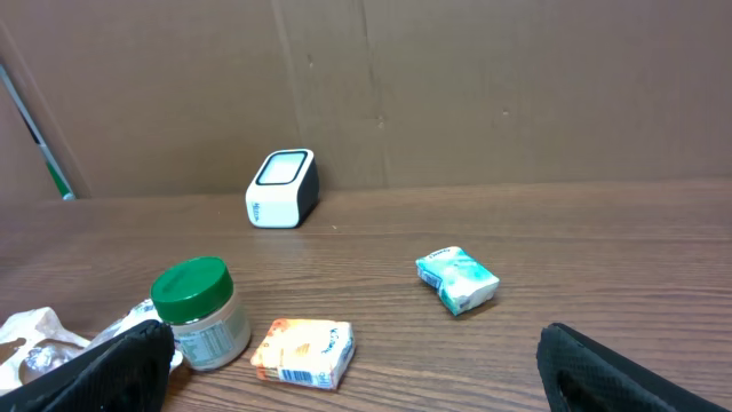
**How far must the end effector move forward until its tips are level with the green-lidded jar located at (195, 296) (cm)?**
17

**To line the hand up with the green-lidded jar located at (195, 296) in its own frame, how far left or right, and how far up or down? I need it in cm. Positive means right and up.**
[-14, -12]

